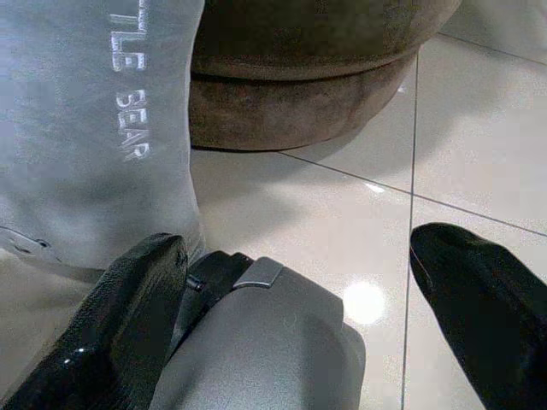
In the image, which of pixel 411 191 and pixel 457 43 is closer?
pixel 411 191

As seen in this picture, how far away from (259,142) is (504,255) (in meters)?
0.478

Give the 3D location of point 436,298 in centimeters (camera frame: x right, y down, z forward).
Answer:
(4.3, 2.6, 8.9)

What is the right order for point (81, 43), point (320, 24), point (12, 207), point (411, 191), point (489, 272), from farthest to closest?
point (411, 191) → point (320, 24) → point (12, 207) → point (81, 43) → point (489, 272)

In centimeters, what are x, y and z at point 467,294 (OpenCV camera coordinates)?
(4.2, 2.1, 7.4)

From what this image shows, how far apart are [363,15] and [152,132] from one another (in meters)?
0.248

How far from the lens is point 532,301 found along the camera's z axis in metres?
0.061

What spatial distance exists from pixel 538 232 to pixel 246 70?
554 millimetres

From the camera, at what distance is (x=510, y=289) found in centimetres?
6.4

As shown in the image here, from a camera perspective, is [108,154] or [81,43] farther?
[108,154]

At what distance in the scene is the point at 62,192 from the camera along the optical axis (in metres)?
0.292

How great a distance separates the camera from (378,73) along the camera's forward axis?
47.3cm

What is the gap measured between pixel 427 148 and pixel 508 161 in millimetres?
164

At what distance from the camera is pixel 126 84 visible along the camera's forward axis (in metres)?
0.247

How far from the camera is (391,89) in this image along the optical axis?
0.556 meters

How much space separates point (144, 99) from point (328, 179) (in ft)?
1.254

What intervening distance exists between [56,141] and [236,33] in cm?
19.9

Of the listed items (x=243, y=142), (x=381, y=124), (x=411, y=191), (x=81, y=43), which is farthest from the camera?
(x=381, y=124)

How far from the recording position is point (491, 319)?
68 millimetres

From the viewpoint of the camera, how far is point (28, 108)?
0.780ft

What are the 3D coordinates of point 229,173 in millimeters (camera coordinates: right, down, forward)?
(-71, -43, 568)

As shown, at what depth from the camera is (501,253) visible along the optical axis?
0.072m

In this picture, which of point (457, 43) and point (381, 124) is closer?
point (381, 124)
